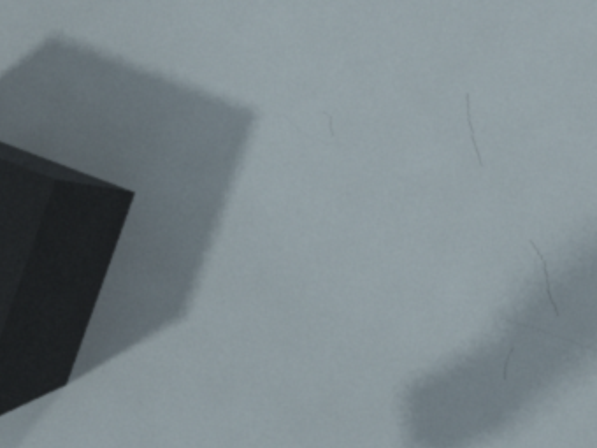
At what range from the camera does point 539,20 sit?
201 millimetres

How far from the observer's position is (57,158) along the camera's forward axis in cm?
21.3

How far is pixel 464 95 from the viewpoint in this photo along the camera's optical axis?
203 mm

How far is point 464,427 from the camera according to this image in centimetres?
20.2

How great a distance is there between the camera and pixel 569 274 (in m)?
0.200

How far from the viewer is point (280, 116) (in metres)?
0.207

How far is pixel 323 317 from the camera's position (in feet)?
0.675

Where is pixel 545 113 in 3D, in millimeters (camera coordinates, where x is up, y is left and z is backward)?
(26, -58, -201)

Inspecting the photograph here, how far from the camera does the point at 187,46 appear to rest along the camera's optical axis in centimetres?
21.0

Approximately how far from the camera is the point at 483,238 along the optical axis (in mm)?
202
